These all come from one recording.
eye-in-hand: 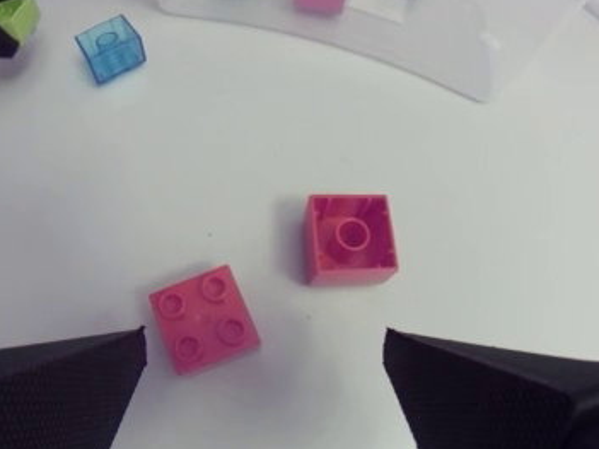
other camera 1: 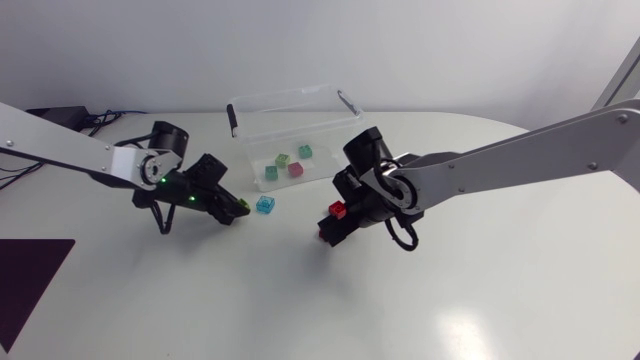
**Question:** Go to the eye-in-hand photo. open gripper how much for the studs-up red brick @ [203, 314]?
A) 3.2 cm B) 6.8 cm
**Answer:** A)

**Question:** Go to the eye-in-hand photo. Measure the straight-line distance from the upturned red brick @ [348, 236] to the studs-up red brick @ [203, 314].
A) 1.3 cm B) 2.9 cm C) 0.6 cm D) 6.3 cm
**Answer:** D)

